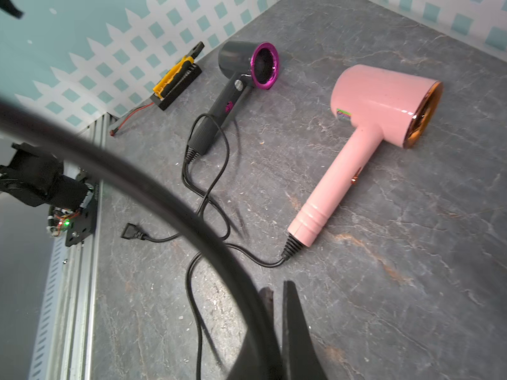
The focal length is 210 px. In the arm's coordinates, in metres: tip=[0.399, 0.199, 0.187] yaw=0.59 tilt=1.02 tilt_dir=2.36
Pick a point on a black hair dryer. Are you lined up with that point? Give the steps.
Black hair dryer: at (248, 61)
Where the gripper would land if lowered vertically: (273, 305)
Offset right in the image ≈ -0.082 m
Offset up in the image ≈ 0.366 m
Image right, in the arm's axes = (cos(yaw), sin(yaw)) = (cos(0.59), sin(0.59)) = (0.831, 0.556)
Image up, in the arm's axes = (-sin(yaw), cos(yaw)) = (-0.556, 0.831)
Move = offset right · image right + offset up · image up = -0.082 · (0.831, 0.556) + 0.366 · (-0.556, 0.831) = (-0.272, 0.259) m
Target = tip + move = (0.399, 0.199) + (-0.272, 0.259) = (0.127, 0.458) m
Distance to move = √((-0.272)² + 0.259²) = 0.376 m
Lined up (within 0.02 m)? 0.376 ≥ 0.02, so no
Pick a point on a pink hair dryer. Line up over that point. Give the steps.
Pink hair dryer: at (388, 102)
Where the gripper would land if lowered vertically: (273, 305)
Offset right in the image ≈ 0.105 m
Offset up in the image ≈ 0.194 m
Image right, in the arm's axes = (cos(yaw), sin(yaw)) = (cos(0.59), sin(0.59)) = (0.831, 0.556)
Image up, in the arm's axes = (-sin(yaw), cos(yaw)) = (-0.556, 0.831)
Move = offset right · image right + offset up · image up = 0.105 · (0.831, 0.556) + 0.194 · (-0.556, 0.831) = (-0.021, 0.220) m
Target = tip + move = (0.399, 0.199) + (-0.021, 0.220) = (0.378, 0.419) m
Distance to move = √((-0.021)² + 0.220²) = 0.221 m
Lined up already (within 0.02 m)? 0.221 ≥ 0.02, so no
